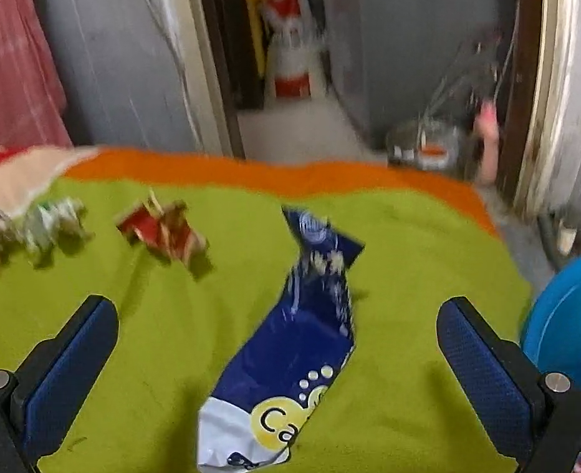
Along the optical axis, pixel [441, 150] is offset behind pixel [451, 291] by 70.5 centimeters.
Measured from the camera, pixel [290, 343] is 16.7 centimeters away.
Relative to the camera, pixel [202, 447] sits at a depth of 12.2 centimeters.
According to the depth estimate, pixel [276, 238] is 22.5 centimeters from the camera.
